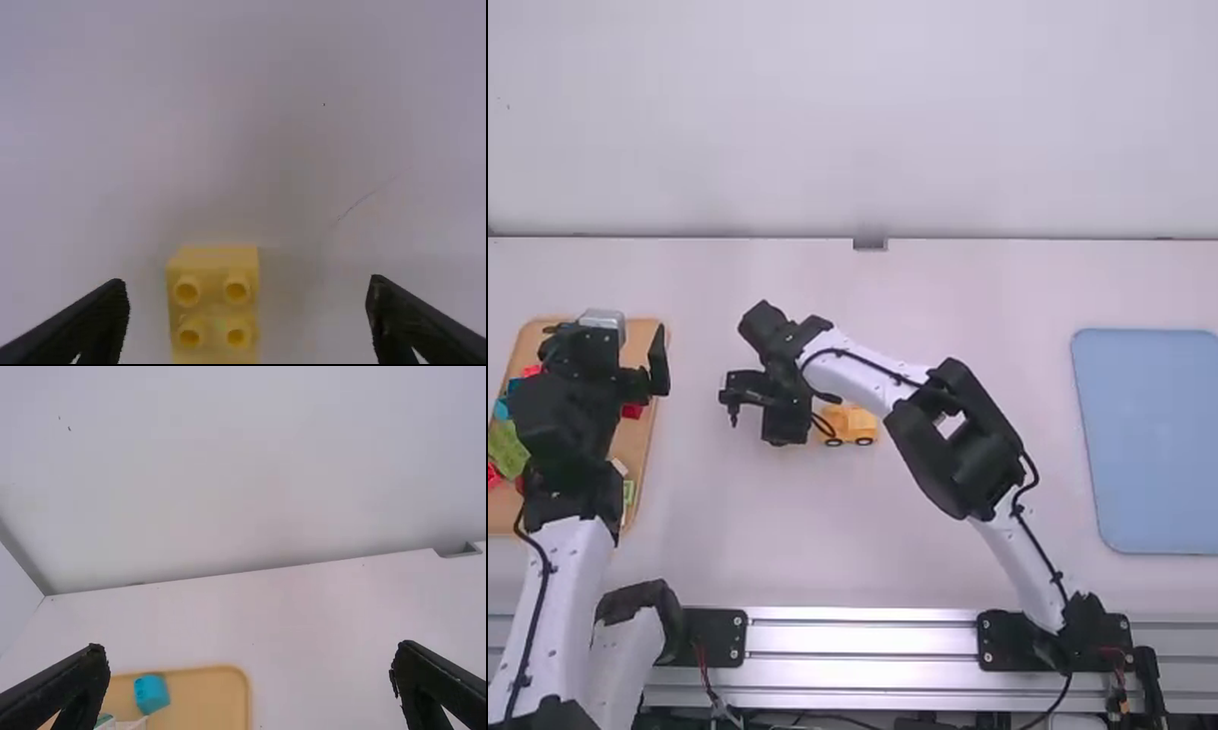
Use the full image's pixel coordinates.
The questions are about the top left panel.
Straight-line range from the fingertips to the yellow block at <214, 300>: 10 mm.
